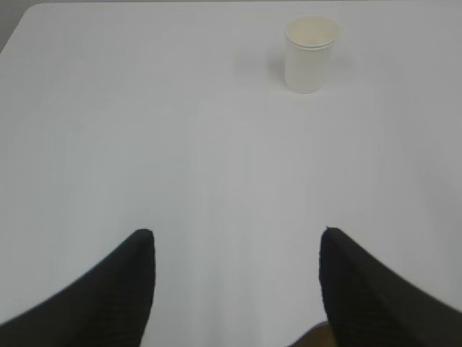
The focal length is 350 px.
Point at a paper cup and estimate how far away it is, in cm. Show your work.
Location: (310, 35)
Edges: (286, 54), (330, 54)
Size in pixels = 330 - 286 = 44 px
True size ~ 5.6 cm
Depth = focal length * true size / size in pixels = 350 * 5.6 / 44 = 44.5 cm
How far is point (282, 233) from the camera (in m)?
0.375
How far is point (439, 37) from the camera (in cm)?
60.1
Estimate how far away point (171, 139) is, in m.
0.451
